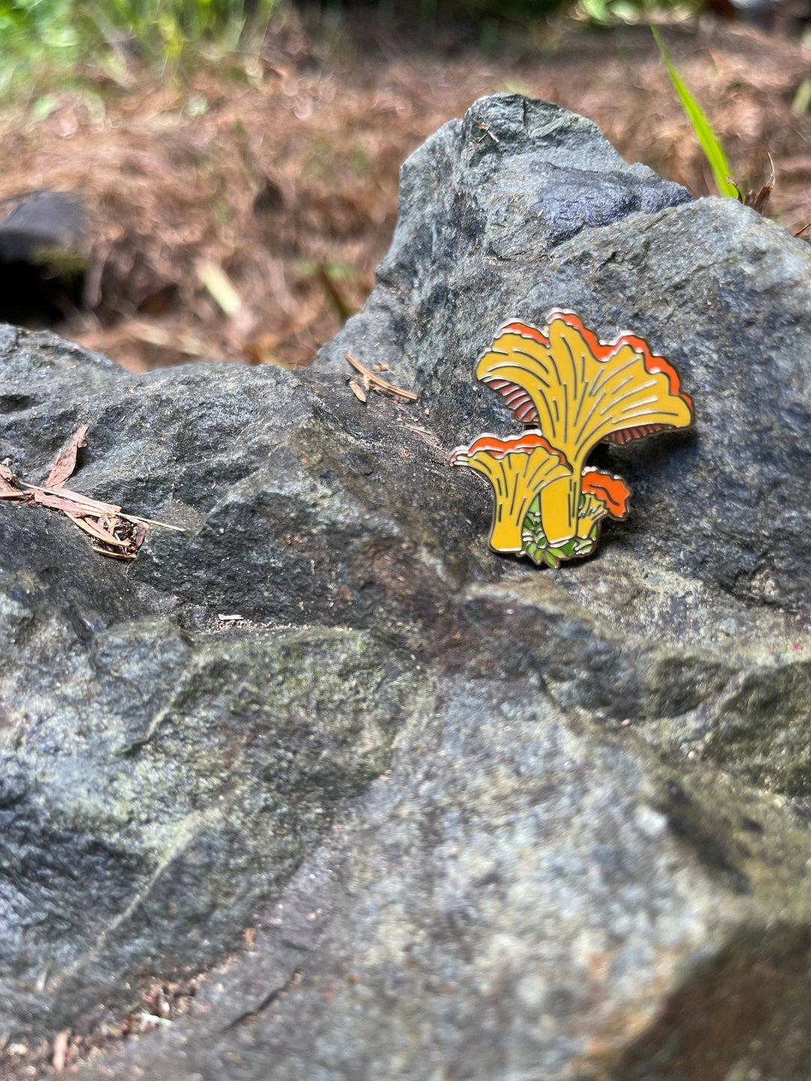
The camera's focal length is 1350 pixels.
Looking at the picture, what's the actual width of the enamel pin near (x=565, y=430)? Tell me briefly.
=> Just about 0.032 m.
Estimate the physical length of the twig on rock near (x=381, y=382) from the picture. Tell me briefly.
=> Approximately 0.014 m.
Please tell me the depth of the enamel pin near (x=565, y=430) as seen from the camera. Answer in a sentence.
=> Its depth is about 0.194 m.
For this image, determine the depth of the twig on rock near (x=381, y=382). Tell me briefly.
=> Depth: 0.231 m.
